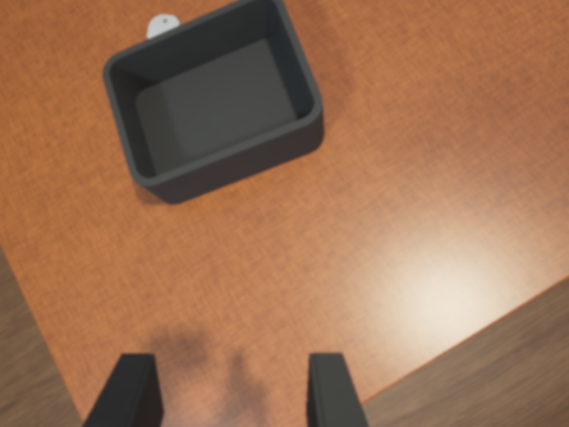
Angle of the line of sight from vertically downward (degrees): 16 deg
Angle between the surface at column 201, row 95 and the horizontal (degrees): 0 deg
